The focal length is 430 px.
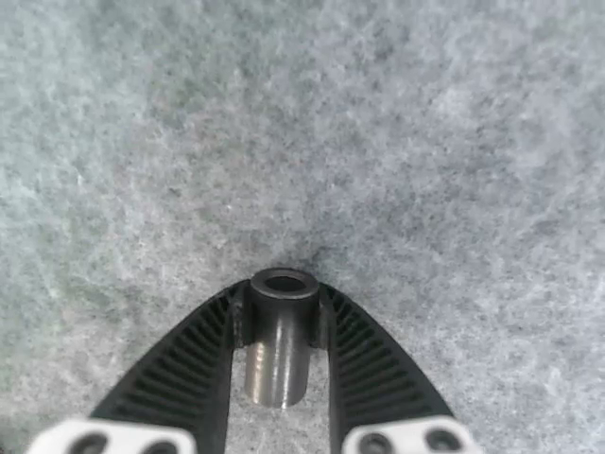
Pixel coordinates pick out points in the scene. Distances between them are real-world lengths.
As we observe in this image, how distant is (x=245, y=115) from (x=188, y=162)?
0.066 feet

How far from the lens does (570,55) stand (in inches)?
3.92

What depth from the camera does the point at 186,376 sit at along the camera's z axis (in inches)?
3.58

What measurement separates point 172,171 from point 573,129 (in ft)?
0.335

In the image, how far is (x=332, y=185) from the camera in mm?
114

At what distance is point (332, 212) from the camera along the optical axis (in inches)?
4.57

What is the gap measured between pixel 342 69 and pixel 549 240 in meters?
0.070

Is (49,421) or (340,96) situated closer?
(340,96)

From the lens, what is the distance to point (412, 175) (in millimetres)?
111

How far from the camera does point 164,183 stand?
118mm

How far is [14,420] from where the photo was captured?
0.501 ft

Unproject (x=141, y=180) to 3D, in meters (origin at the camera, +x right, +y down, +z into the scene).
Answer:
(-0.043, -0.012, 0.118)

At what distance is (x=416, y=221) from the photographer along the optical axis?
0.377 ft

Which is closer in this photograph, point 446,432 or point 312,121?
point 446,432

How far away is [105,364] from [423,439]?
0.108 metres

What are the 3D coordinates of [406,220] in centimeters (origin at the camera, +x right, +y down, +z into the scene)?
(2.9, -0.1, 11.5)

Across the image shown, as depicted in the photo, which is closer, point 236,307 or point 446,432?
point 446,432
